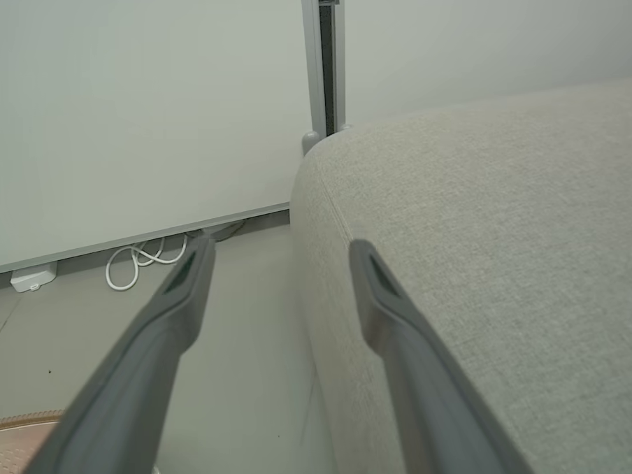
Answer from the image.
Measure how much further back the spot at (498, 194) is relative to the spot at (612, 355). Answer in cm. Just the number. 10.3
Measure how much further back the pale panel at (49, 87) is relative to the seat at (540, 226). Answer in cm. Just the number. 29.6
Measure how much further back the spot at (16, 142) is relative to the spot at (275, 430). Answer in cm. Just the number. 8.0
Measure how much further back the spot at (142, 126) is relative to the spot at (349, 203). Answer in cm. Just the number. 29.7
